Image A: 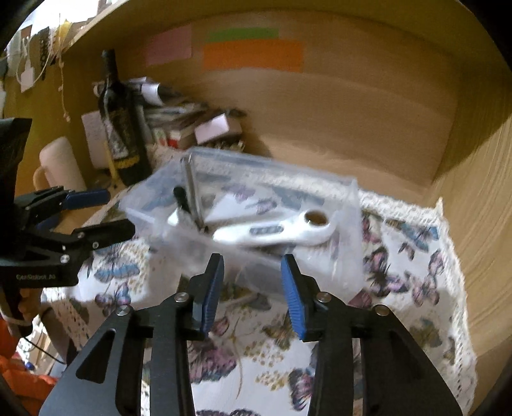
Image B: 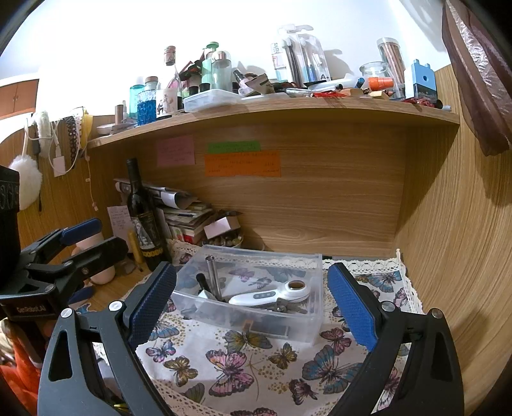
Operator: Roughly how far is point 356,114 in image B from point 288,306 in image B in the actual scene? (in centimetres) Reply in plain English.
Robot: The distance of point 356,114 in image B from point 288,306 in image B is about 34.8 cm.
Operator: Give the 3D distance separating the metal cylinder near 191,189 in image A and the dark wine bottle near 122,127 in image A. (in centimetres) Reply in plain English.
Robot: In the real scene, the metal cylinder near 191,189 in image A and the dark wine bottle near 122,127 in image A are separated by 21.3 cm, point to point.
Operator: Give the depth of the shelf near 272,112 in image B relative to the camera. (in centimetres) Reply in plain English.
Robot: The distance between the lens and the shelf near 272,112 in image B is 24.4 cm.
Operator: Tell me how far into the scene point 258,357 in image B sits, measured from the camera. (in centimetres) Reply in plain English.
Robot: The camera sees point 258,357 in image B at a depth of 23.9 cm.
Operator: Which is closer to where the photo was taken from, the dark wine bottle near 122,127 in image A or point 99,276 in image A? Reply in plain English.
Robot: Weighing the dark wine bottle near 122,127 in image A against point 99,276 in image A for camera distance, the nearer is point 99,276 in image A.
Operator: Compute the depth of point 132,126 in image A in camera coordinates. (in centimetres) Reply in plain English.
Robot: By my estimate, point 132,126 in image A is 29.4 cm from the camera.
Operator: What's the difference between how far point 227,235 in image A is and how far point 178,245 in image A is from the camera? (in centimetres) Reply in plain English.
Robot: Along the optical axis, point 227,235 in image A lies beyond point 178,245 in image A by 4.4 cm.
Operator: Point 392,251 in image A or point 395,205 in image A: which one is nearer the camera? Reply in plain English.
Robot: Point 392,251 in image A and point 395,205 in image A differ in depth, and the closer of them is point 392,251 in image A.
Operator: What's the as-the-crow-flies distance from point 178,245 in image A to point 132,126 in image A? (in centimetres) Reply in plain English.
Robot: The real-world distance between point 178,245 in image A and point 132,126 in image A is approximately 26.5 cm.
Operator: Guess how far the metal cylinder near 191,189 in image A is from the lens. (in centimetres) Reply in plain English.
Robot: The metal cylinder near 191,189 in image A appears at a camera distance of 22.1 cm.
